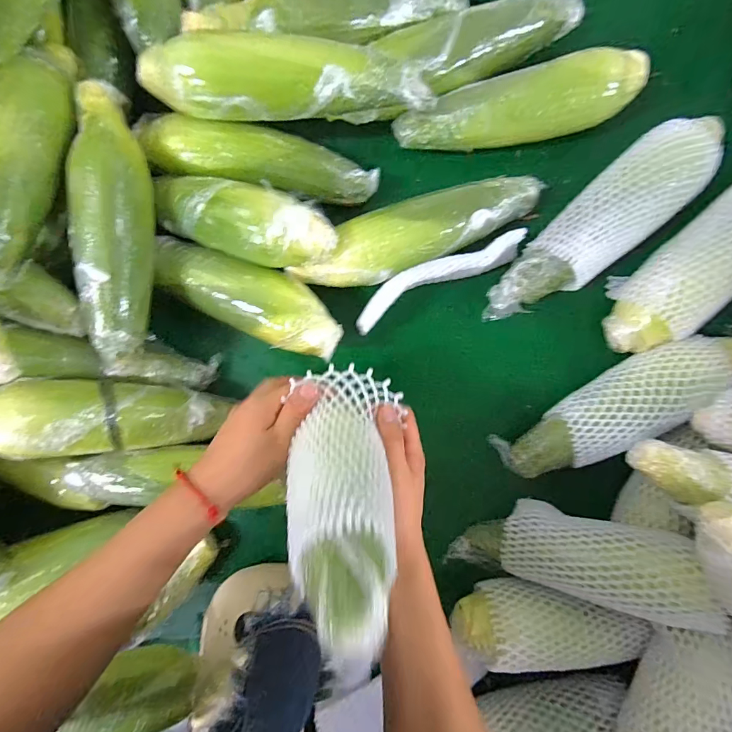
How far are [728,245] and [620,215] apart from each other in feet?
0.318

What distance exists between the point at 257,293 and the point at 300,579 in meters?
0.250

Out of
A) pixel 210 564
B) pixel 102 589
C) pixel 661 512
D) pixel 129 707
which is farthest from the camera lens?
pixel 210 564

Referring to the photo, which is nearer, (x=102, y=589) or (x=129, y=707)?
(x=102, y=589)

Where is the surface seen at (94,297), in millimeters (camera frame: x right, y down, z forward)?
(-226, -57, 350)

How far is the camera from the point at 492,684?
1.428 feet

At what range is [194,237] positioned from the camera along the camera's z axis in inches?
15.54

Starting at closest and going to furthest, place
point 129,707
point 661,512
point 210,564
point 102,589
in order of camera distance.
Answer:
point 102,589, point 129,707, point 661,512, point 210,564

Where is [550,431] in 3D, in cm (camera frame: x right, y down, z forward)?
(17.9, 6.4, 40.9)

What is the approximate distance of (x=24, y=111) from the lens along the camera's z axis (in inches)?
13.40

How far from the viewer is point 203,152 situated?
397 mm

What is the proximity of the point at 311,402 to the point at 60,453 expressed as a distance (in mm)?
214

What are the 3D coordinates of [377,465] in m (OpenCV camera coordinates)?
(0.008, 0.069, 0.291)

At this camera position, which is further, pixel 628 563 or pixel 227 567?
pixel 227 567

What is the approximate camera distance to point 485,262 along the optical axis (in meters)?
0.398

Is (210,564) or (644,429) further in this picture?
(210,564)

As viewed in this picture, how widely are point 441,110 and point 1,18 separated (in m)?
0.367

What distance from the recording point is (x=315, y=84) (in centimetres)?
35.3

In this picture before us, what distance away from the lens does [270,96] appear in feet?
1.181

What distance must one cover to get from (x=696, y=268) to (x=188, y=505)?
46.9 cm

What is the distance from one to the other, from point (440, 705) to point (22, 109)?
1.783ft

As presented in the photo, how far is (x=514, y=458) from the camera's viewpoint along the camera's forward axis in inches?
16.59

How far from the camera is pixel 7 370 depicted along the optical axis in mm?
310
